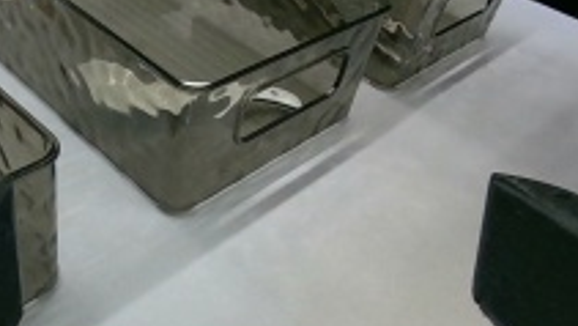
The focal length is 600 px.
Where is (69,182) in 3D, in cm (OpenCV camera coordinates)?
(-11.0, 1.0, 28.6)

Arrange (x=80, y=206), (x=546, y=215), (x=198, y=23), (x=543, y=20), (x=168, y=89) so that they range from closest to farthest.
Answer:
(x=546, y=215)
(x=168, y=89)
(x=80, y=206)
(x=198, y=23)
(x=543, y=20)

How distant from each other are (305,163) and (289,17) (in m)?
0.104

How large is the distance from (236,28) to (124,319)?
0.792 ft

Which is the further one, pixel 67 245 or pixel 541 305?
pixel 67 245

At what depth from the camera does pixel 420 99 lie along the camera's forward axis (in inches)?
16.32

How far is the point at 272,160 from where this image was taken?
33.0cm

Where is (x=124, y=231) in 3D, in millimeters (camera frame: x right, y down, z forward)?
(-78, 32, 272)

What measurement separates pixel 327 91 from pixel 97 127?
145mm

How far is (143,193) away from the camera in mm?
293

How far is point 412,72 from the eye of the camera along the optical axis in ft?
1.399

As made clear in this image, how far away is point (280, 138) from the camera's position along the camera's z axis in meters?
0.322

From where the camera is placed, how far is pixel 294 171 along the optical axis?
0.330 meters

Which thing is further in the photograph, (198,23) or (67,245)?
(198,23)

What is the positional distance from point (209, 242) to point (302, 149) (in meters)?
0.093

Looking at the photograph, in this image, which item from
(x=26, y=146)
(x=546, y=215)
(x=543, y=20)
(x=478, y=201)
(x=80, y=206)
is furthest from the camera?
(x=543, y=20)

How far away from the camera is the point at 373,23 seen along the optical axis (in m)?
0.324

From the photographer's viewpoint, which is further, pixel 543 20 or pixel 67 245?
pixel 543 20

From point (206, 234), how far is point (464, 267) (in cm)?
12.7

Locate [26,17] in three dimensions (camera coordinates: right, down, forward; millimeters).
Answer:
(-140, -78, 300)

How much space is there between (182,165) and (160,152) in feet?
0.041

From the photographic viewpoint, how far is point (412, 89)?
0.423m

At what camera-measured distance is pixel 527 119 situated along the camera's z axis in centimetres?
42.5
